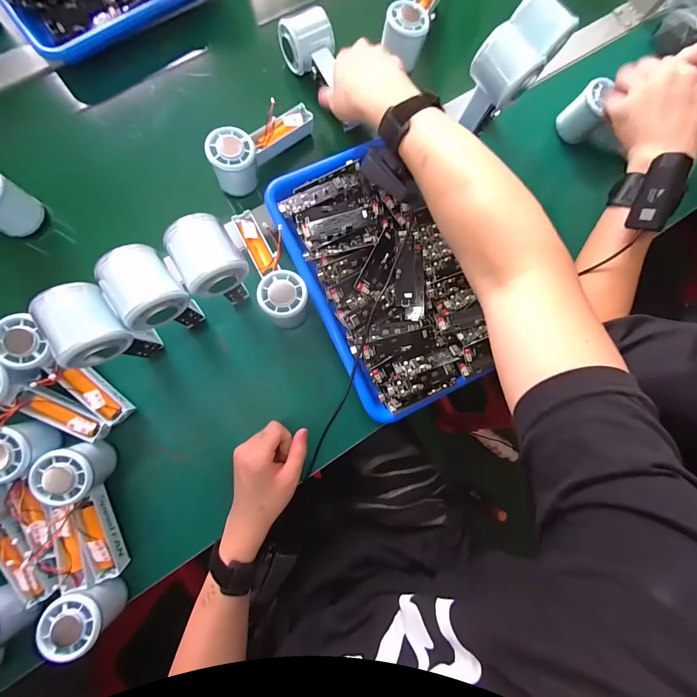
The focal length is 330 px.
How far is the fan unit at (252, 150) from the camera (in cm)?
43.7
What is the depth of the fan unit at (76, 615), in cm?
35.3
